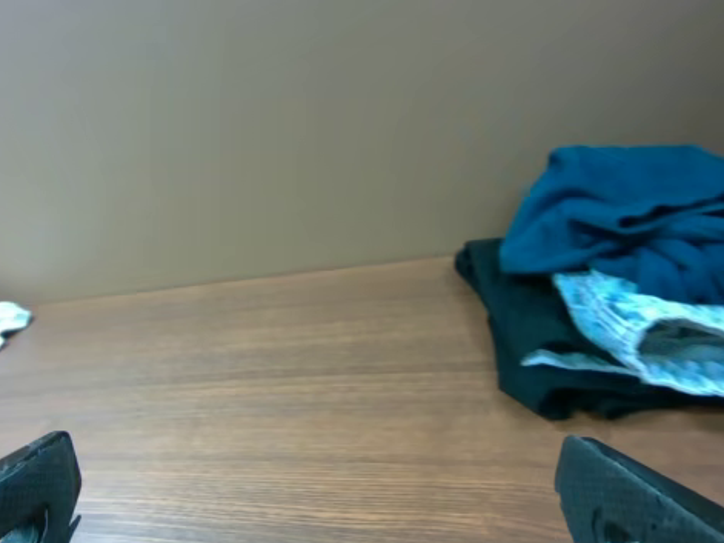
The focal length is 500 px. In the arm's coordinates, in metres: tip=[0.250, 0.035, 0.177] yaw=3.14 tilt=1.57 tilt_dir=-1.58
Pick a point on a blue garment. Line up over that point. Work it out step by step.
Blue garment: pixel (697, 223)
Where the gripper would land: below the picture
Error right in the picture ≈ 0.224 m
Error up in the picture ≈ 0.231 m
Picture right, in the arm's axes = (cos(yaw), sin(yaw)) = (cos(3.14), sin(3.14)) = (-1.000, 0.002)
Picture up, in the arm's axes = (-sin(yaw), cos(yaw)) = (-0.002, -1.000)
Move = error right * picture right + error up * picture up = 0.224 * (-1.000, 0.002) + 0.231 * (-0.002, -1.000) = (-0.224, -0.231) m
New position = tip + move = (0.250, 0.035) + (-0.224, -0.231) = (0.026, -0.196) m
Length of the move = sqrt((-0.224)^2 + (-0.231)^2) = 0.322 m
Lined up before moving (within 0.02 m)? 0.322 >= 0.02, so no
